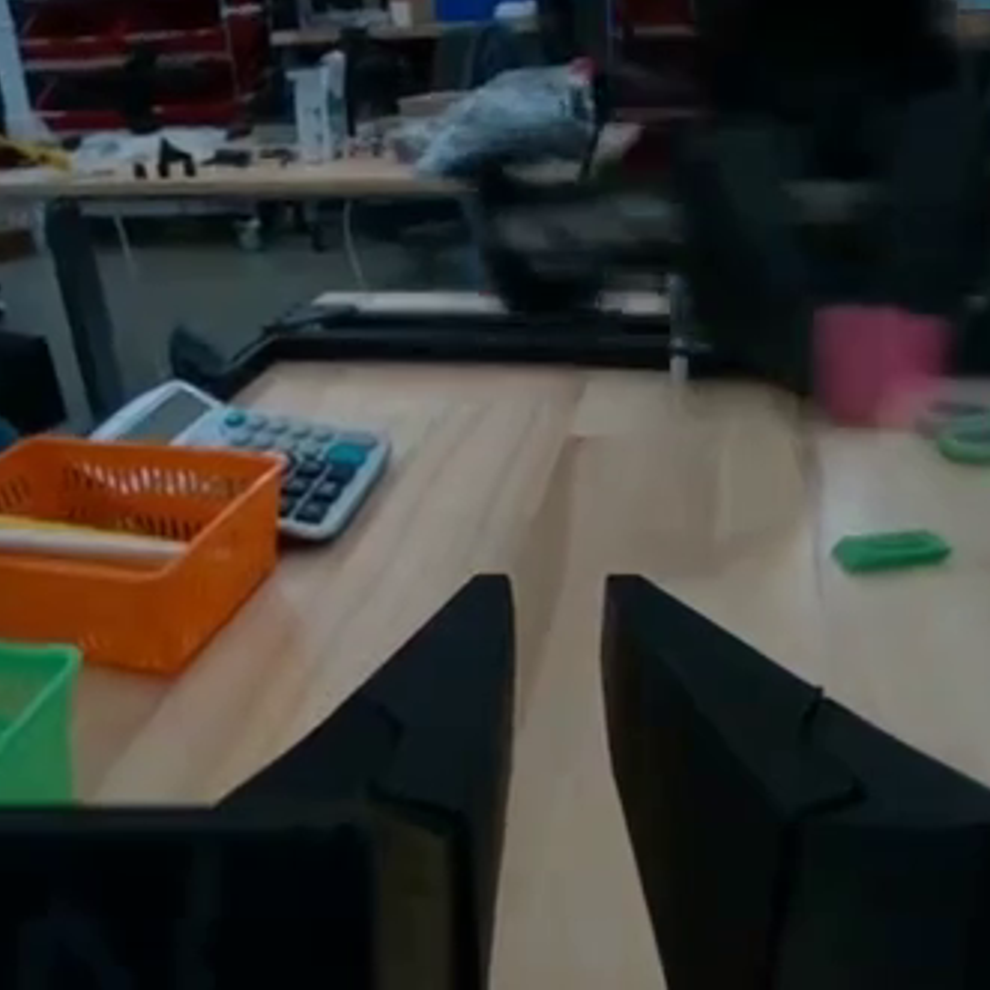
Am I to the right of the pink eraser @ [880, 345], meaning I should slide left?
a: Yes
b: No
b
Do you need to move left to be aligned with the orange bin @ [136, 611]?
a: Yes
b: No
a
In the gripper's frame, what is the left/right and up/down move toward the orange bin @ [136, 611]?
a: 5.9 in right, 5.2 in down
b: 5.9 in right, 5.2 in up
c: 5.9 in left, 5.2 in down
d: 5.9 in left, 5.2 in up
c
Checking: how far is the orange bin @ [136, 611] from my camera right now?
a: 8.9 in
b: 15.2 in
b
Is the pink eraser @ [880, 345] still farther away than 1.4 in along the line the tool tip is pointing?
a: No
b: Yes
b
